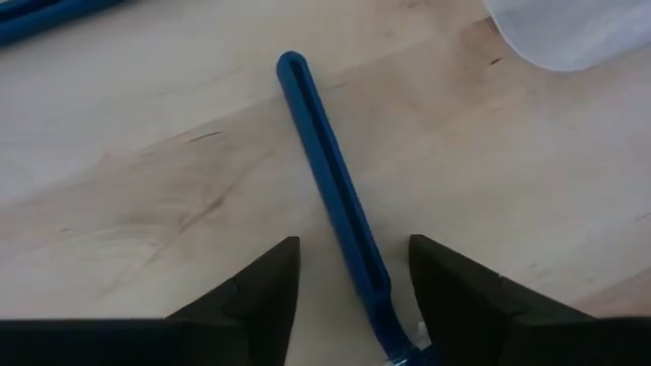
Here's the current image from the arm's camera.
Input: Estimate the gripper-frame move that brings the fingertips to the thin blue razor @ (324, 167). [centimetres] Format: JSON Count right and down and forward as positive.
Output: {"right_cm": -1.1, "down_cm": -2.3, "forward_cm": 1.0}
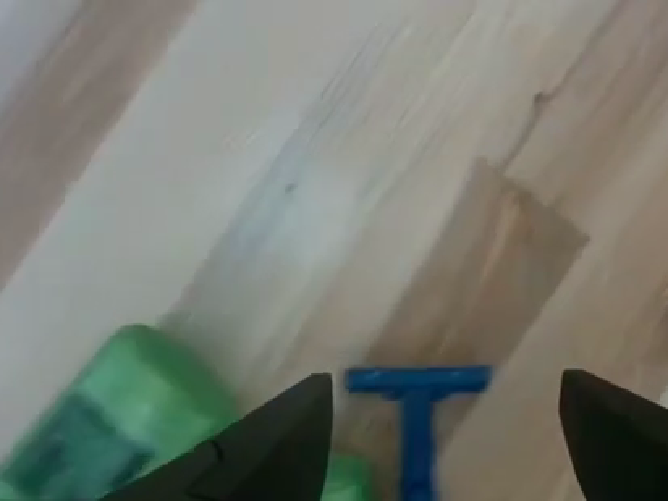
Input: Estimate the gripper-frame move that brings the fingertips to the green bottle @ (96, 429). [centimetres] Format: JSON Positive means right and down and forward.
Output: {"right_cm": -8.5, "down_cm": 1.8, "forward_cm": 1.0}
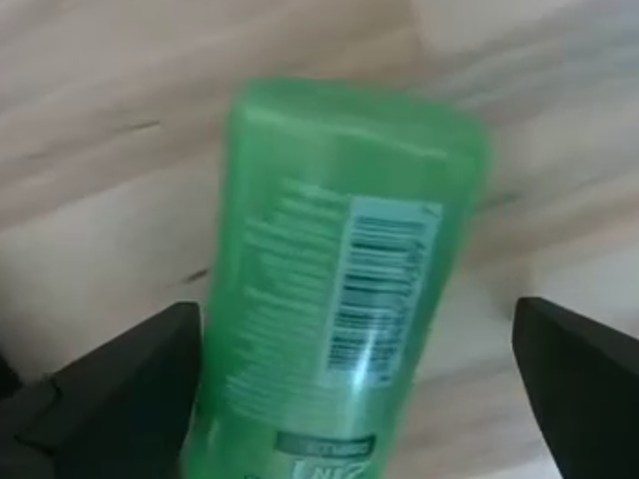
Input: Estimate the gripper-frame move that brings the fingertips to the bright green mini bottle @ (335, 305). [centimetres] Format: JSON Count right and down and forward as positive.
Output: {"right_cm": -0.6, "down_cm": -1.2, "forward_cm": -1.9}
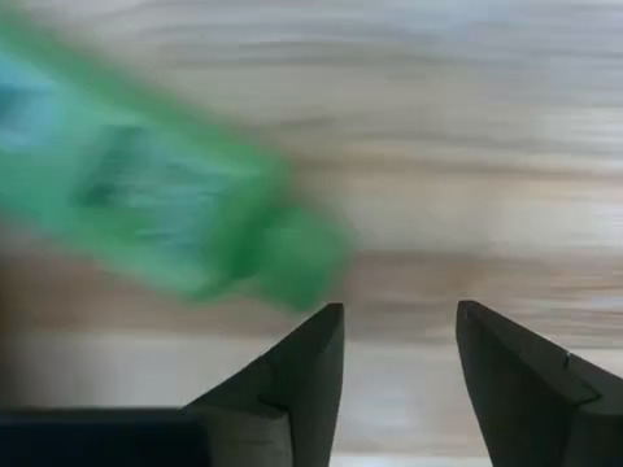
Input: Estimate the gripper-frame move that brings the fingertips to the bright green mini bottle @ (143, 195). [centimetres] Format: JSON Positive means right and down and forward.
Output: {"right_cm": -6.6, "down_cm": -3.0, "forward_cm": 0.5}
